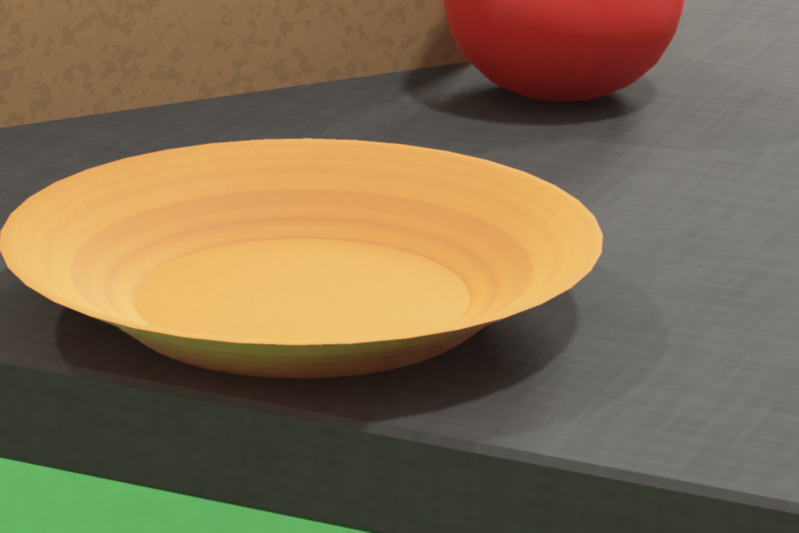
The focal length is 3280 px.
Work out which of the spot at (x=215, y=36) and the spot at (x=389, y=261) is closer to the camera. the spot at (x=389, y=261)
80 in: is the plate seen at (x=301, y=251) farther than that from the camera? no
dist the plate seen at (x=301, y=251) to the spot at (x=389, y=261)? 1.0 in
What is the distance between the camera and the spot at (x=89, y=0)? 40.4 in
